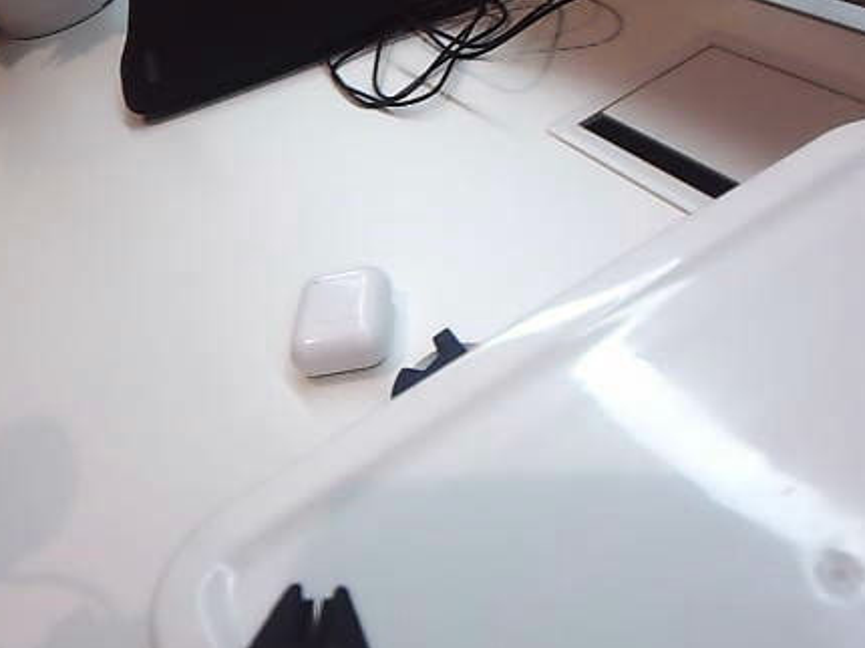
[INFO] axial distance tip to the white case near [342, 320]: 26 centimetres.
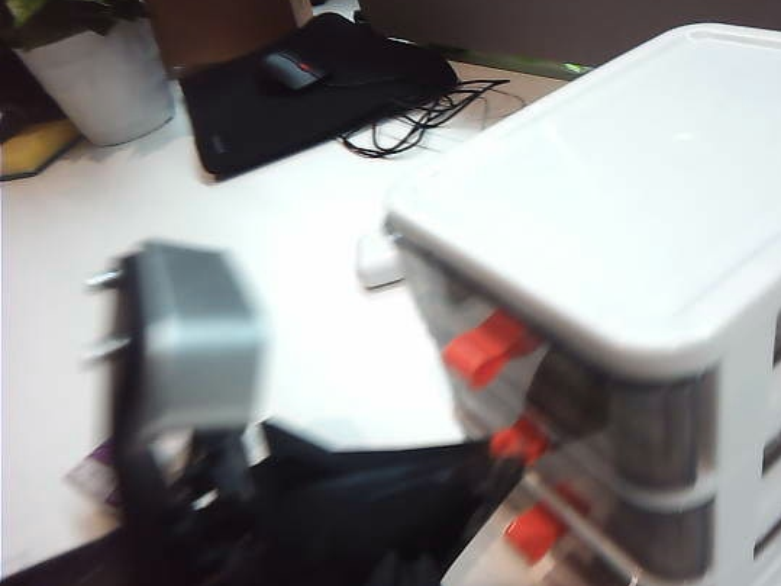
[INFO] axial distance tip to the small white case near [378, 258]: 36 centimetres.
